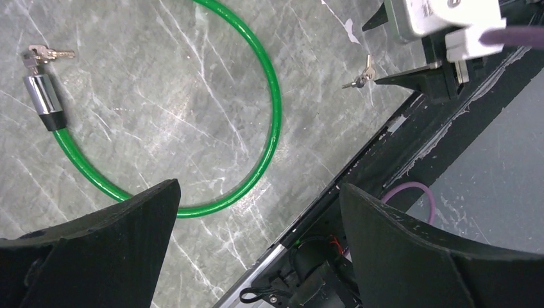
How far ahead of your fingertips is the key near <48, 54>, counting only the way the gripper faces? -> 18.4 cm
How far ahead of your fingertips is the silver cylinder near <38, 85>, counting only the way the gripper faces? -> 15.2 cm
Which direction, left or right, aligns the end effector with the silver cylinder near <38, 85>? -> left
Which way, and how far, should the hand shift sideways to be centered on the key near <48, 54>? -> left by 23.3 cm
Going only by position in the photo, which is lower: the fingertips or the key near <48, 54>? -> the fingertips
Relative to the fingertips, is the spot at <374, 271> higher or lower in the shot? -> lower
